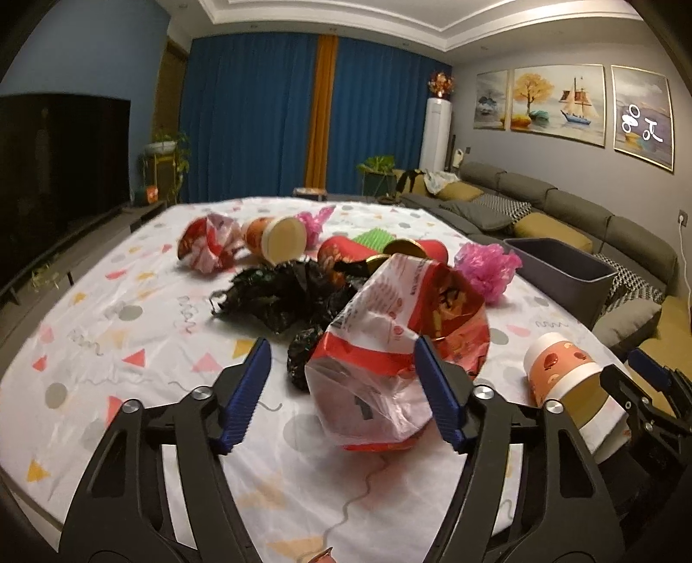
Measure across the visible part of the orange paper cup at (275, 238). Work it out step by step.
Actual span: about 8.5 cm
Endpoints: (248, 247), (305, 229)
Span in the image = sqrt((305 - 248)^2 + (247 - 229)^2) = 60 px
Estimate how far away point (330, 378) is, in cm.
12.5
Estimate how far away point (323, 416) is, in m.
0.126
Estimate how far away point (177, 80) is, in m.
2.091
